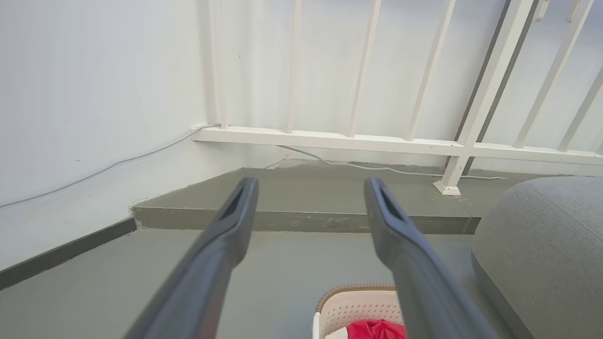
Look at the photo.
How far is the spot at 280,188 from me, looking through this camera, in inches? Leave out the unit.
34.2
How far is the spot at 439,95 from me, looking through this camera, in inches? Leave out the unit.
39.1
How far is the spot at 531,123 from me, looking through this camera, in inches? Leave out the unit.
33.0
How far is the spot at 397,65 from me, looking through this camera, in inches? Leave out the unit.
36.1
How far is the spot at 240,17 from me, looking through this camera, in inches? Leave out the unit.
28.6
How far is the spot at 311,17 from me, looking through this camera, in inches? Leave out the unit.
33.9
